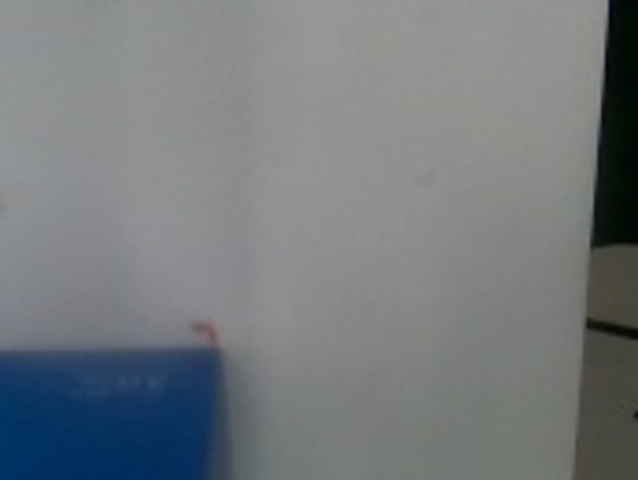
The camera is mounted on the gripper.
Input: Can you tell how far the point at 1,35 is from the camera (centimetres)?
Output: 27.4
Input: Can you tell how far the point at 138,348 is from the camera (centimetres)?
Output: 31.8
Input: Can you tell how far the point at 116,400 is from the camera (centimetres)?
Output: 27.7
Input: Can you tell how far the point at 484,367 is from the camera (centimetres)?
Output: 32.9
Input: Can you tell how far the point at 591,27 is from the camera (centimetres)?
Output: 29.0
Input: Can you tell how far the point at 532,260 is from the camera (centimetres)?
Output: 31.6
